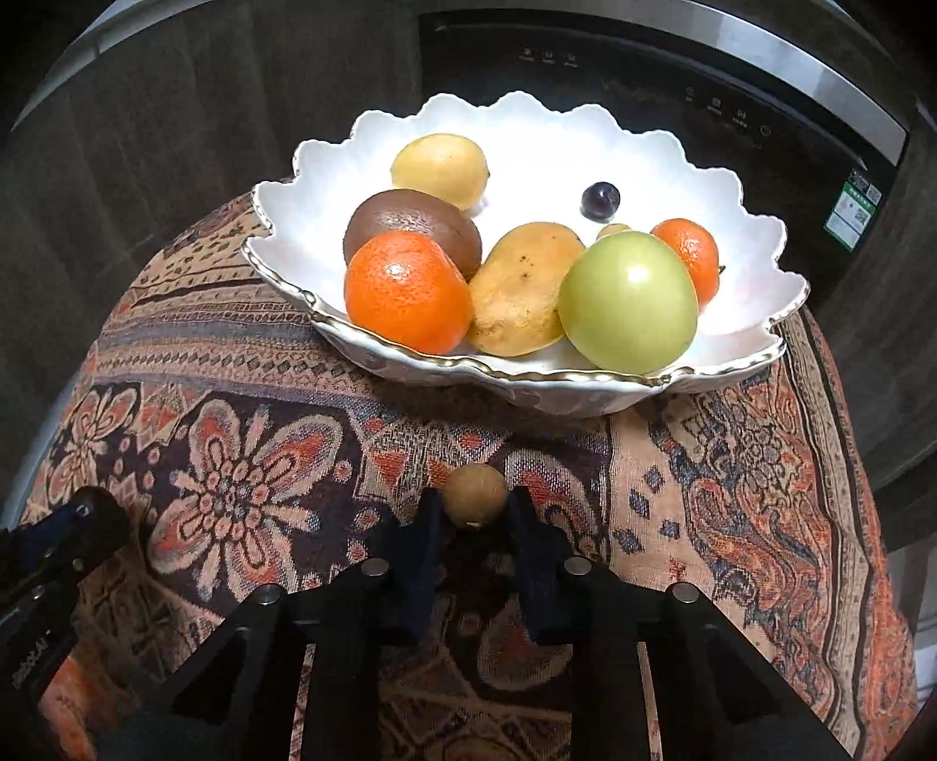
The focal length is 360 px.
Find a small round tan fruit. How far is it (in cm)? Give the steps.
Position in the image: (473, 490)
Opposite edges: (441, 496), (507, 496)
Size in the image = 507 - 441 = 66 px
Actual size ≈ 2.1 cm
Depth = focal length * actual size / size in the image = 360 * 2.1 / 66 = 11.5 cm
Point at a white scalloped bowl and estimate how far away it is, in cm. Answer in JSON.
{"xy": [541, 154], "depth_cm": 22.7}
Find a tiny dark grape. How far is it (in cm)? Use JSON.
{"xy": [600, 199], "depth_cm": 19.9}
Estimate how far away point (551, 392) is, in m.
0.08
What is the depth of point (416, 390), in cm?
15.3
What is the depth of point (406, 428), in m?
0.14
